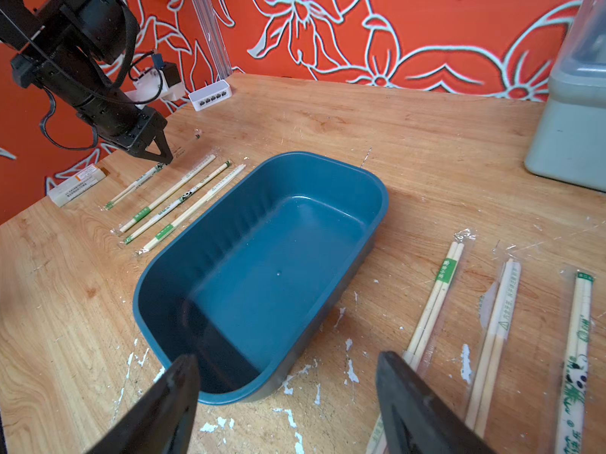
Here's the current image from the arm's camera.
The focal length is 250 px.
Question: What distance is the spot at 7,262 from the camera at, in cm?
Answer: 38.1

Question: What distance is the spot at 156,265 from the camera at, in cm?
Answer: 24.2

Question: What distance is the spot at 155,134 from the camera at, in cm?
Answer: 37.4

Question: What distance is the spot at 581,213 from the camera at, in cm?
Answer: 28.0

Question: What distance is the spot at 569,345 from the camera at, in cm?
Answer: 20.9

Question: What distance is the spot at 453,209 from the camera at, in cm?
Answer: 31.0

